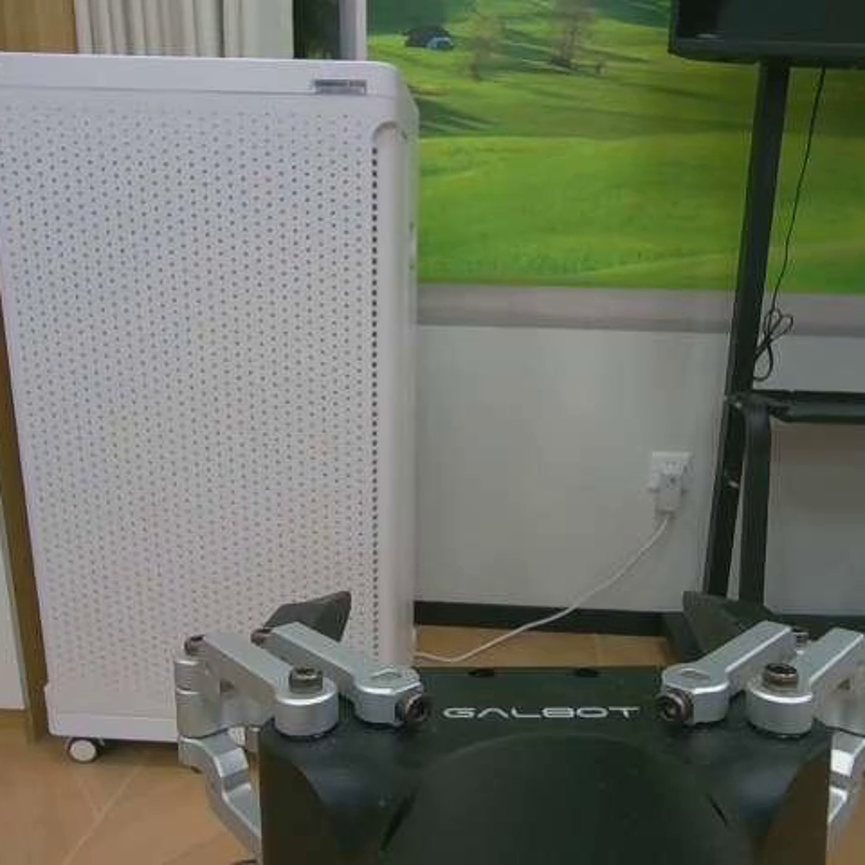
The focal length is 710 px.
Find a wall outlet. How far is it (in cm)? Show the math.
Position in the image: (669, 467)
Opposite edges: (666, 513), (671, 454)
Span in the image = √((671 - 666)² + (513 - 454)²) = 59 px
Physical span ≈ 12.8 cm
Depth = focal length × physical span / span in the image = 710 × 12.8 / 59 = 154.0 cm
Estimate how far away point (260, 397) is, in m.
0.99
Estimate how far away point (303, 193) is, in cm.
92.7
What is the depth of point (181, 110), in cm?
90.7
